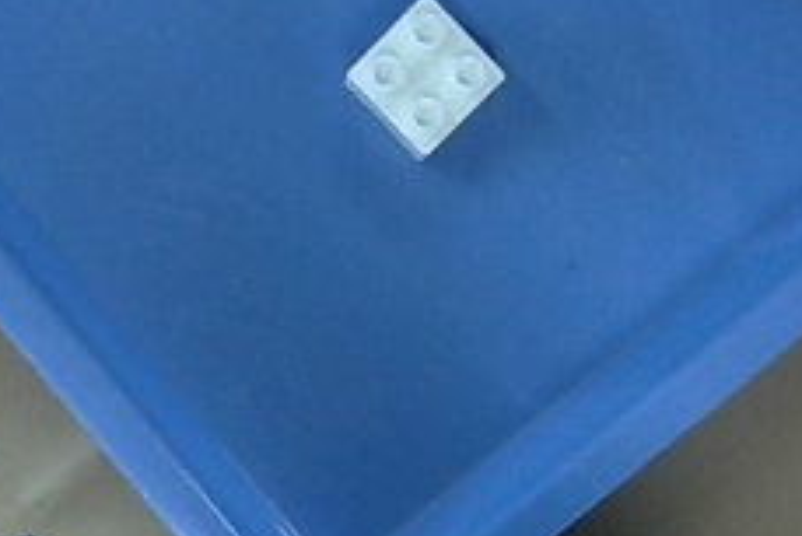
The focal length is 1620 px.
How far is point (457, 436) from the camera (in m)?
0.488
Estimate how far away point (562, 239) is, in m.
0.482
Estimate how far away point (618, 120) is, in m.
0.479
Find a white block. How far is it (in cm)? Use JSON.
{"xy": [425, 78], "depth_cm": 45.7}
